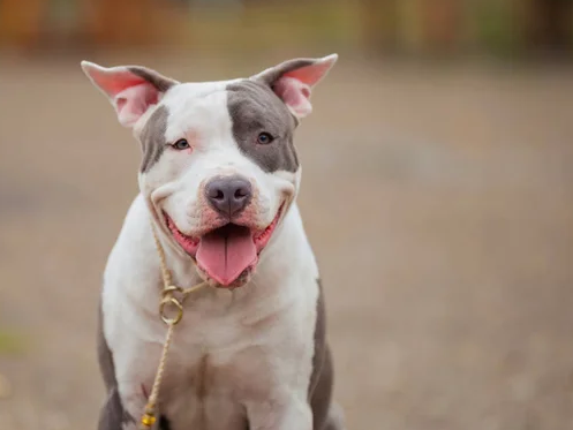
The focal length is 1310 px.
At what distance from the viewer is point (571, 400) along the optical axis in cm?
698

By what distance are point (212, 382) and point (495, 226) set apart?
7.99m

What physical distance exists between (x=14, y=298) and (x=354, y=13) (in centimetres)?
1918

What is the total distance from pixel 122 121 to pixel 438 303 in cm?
545

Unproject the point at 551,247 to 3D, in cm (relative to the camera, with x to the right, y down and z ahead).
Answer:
(224, 27, 1100)

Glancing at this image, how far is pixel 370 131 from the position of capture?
55.2 ft

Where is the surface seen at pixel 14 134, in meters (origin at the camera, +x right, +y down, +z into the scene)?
(-3.51, -1.04, 16.89)

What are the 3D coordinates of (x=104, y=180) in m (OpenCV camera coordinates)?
(-1.98, -0.38, 14.23)

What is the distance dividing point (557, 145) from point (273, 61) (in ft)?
25.2

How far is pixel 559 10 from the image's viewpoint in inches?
940

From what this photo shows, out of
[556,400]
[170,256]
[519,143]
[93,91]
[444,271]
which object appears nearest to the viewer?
[170,256]

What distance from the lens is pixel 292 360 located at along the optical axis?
4155mm

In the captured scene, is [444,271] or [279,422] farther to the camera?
[444,271]

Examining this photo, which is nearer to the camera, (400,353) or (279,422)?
(279,422)

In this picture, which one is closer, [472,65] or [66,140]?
[66,140]

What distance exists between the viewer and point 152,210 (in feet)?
13.2

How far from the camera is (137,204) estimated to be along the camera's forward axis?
4.38 metres

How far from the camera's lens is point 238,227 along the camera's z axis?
3.92m

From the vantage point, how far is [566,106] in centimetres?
1857

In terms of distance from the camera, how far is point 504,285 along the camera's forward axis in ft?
32.0

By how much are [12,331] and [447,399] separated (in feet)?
9.74

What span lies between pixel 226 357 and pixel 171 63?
18.2 meters

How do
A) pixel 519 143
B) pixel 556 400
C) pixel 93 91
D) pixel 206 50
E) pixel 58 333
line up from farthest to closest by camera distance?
1. pixel 206 50
2. pixel 93 91
3. pixel 519 143
4. pixel 58 333
5. pixel 556 400
